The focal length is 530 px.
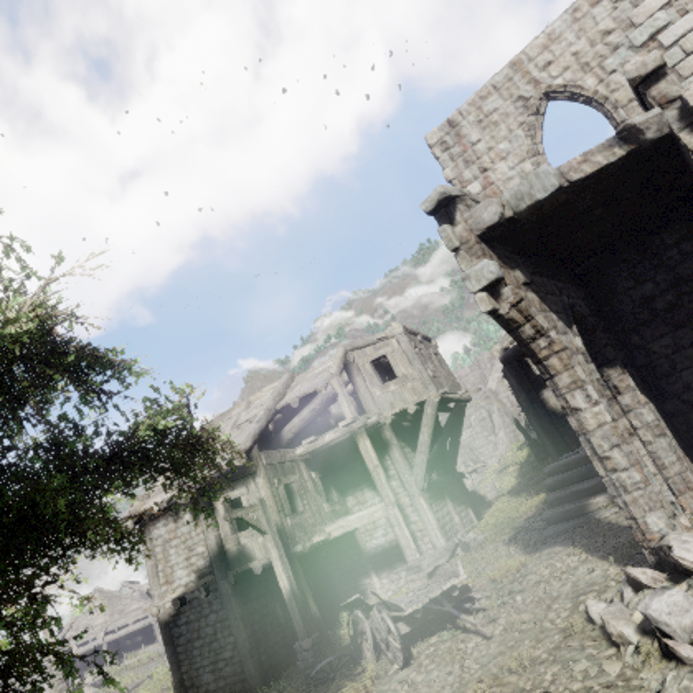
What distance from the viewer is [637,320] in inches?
498

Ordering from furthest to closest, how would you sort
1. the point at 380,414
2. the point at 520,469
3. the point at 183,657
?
the point at 520,469, the point at 380,414, the point at 183,657

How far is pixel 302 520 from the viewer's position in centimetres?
1614

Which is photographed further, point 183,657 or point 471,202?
point 183,657

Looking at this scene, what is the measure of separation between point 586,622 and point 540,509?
1080 cm

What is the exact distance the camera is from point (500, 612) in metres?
10.3

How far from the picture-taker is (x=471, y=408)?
4769 cm

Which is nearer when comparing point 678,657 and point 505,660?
point 678,657

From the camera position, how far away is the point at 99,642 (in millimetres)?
40361

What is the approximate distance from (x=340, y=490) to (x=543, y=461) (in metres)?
14.5

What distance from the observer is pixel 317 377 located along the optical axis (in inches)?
733

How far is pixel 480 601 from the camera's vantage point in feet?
37.4

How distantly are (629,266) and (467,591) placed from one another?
808 cm

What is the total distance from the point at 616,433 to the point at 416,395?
10.5m

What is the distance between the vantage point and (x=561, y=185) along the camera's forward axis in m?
8.34

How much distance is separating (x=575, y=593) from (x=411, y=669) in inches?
127

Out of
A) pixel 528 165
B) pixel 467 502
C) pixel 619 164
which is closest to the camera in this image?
pixel 619 164

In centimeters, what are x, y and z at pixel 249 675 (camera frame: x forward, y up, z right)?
(1429, -914, -273)

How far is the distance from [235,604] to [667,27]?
1783cm

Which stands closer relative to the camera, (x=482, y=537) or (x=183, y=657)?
(x=183, y=657)

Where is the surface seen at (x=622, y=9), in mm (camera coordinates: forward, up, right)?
(12756, 7643, 6188)

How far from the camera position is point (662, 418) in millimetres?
11725

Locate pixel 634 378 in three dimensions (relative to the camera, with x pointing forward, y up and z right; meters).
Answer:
(11.77, -0.70, 6.00)
